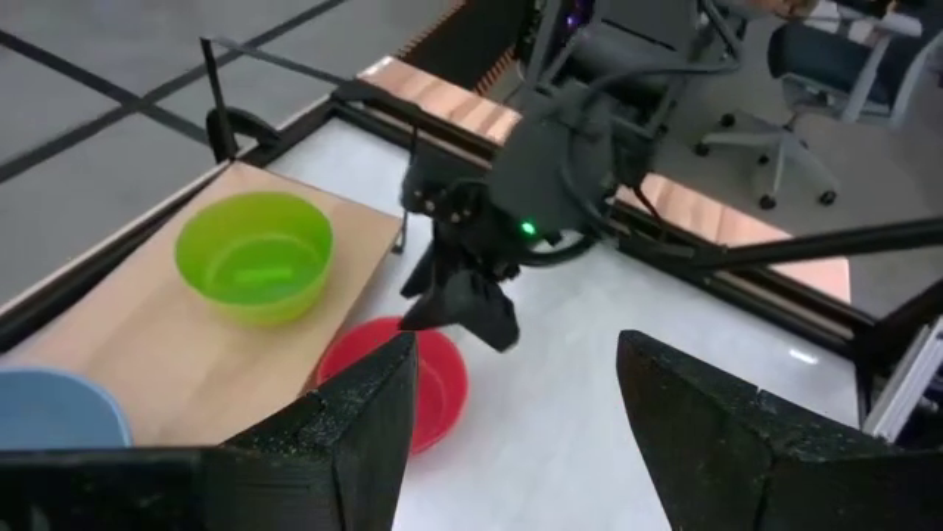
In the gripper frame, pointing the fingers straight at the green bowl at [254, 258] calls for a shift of 8 inches left and 3 inches down.
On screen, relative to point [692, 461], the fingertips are higher.
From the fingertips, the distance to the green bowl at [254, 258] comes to 15 inches.
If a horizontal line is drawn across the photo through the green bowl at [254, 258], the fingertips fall below it.
